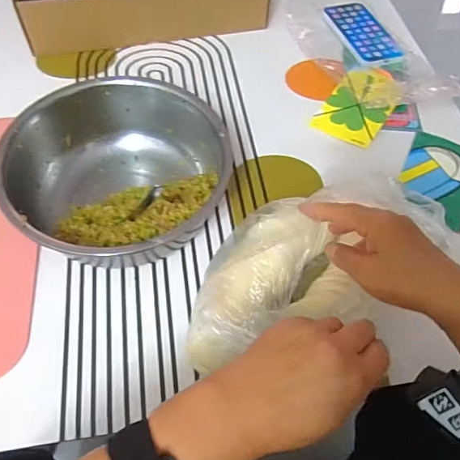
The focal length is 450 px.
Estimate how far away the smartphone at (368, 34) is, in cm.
69.7
